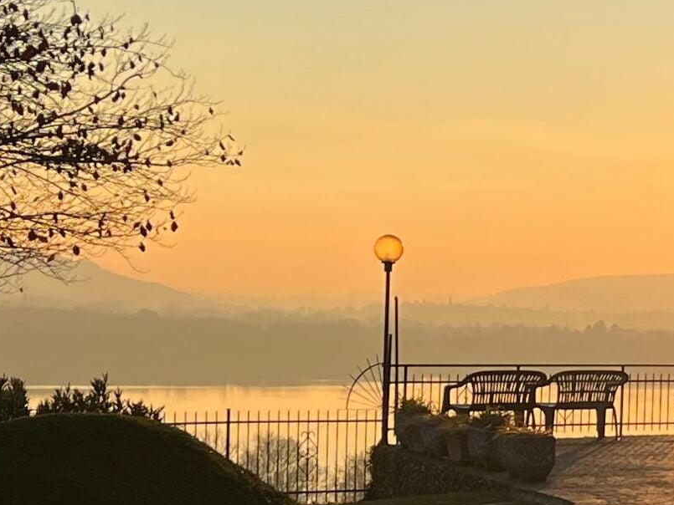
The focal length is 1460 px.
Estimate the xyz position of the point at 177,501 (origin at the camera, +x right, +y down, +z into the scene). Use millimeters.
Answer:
(-954, 1495, 8822)

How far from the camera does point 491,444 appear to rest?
17689mm

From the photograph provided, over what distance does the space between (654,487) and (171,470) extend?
334 inches

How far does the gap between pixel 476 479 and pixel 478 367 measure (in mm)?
4763

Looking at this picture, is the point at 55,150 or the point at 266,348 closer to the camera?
the point at 55,150

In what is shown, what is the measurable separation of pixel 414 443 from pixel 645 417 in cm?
557

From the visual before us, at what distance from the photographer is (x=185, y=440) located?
9.19 metres

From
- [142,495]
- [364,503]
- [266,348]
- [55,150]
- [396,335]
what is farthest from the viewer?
[266,348]

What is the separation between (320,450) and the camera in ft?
75.4

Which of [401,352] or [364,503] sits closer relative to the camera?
[364,503]

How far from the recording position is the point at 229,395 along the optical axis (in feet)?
104

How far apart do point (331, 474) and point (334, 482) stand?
1.51 feet

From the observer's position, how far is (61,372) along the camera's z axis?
19.6m

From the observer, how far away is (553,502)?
48.7 ft

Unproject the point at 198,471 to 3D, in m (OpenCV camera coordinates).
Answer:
(-0.84, 1.34, 8.98)

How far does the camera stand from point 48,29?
1187cm

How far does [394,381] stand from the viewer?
72.6 feet

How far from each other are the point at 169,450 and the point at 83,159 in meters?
3.51

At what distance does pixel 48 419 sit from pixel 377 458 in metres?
11.8

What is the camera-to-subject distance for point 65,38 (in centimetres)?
1196

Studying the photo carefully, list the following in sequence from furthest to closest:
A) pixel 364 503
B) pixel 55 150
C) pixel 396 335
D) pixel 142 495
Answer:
pixel 396 335 > pixel 364 503 > pixel 55 150 > pixel 142 495

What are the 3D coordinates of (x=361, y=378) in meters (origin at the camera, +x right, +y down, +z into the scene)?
(0.38, 1.95, 22.68)

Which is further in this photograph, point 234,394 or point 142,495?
point 234,394
